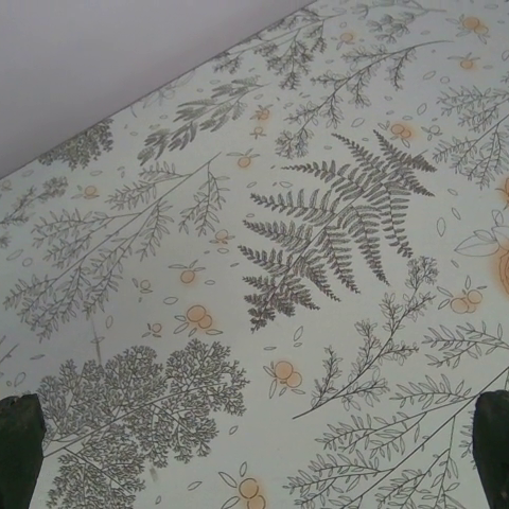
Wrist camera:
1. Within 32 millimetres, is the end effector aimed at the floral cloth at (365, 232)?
no
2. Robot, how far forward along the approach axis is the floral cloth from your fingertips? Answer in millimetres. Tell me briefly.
Something like 188 millimetres.
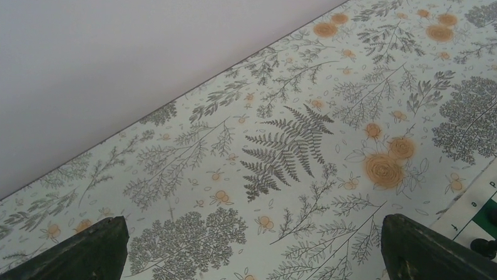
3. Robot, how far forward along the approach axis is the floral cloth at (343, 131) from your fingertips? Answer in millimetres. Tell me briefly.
Something like 251 millimetres.
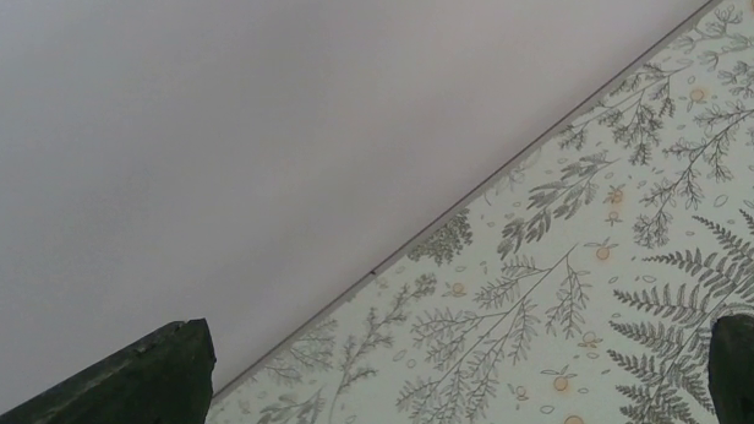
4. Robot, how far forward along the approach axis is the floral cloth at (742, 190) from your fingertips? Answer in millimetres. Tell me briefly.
Something like 230 millimetres.
